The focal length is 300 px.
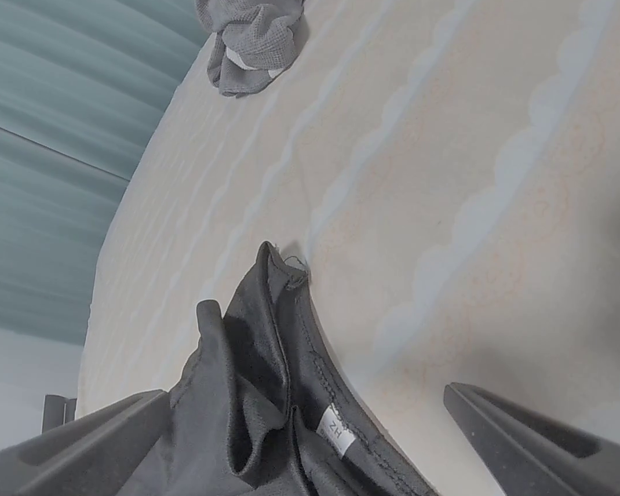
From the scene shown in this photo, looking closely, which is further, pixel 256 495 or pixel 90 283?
pixel 90 283

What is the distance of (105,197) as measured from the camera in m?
1.424

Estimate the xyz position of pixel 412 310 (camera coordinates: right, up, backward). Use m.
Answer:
(0.041, -0.025, -0.115)

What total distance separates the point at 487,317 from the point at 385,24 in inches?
7.95

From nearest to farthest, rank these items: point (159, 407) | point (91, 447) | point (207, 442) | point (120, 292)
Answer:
point (91, 447) < point (159, 407) < point (207, 442) < point (120, 292)

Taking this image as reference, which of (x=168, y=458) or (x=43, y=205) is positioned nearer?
(x=168, y=458)

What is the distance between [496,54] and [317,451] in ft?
0.647

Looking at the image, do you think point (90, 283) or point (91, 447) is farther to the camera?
point (90, 283)

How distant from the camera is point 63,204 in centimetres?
133.7

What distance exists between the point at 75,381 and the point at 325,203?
2.667 m

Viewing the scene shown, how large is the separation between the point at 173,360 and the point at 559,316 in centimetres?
29.4

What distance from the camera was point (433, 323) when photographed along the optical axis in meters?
0.107

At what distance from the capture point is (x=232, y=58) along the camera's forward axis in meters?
0.320

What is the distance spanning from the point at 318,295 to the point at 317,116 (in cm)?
13.0

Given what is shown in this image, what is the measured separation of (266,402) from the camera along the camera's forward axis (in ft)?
0.432

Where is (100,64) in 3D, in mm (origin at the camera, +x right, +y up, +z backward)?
(-934, 825, -1033)

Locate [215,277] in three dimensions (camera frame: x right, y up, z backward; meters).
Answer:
(-0.079, -0.025, -0.246)

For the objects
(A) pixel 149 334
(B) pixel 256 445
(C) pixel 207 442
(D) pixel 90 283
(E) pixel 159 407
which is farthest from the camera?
(D) pixel 90 283

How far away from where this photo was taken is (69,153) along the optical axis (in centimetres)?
120.4

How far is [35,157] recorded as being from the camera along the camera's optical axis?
1.128 m

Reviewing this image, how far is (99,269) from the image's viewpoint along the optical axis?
1098mm

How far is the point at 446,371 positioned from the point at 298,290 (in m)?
0.087

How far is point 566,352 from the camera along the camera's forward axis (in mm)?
71
